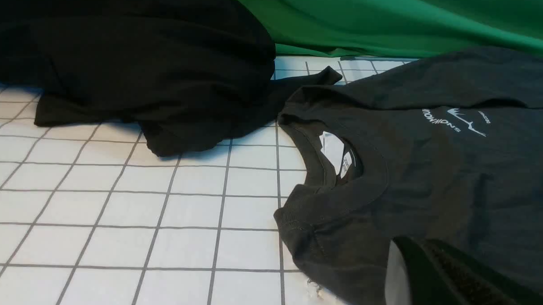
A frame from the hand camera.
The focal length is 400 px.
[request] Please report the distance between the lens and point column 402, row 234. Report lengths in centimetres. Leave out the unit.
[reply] 31.8
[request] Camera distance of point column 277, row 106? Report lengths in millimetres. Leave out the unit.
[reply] 483
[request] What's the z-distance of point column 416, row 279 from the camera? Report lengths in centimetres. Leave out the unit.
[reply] 9.1
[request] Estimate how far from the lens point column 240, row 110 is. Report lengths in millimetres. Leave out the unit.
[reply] 435
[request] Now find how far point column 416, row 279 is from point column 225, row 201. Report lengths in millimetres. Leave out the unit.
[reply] 276
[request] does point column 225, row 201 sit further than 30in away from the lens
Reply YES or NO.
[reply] NO.
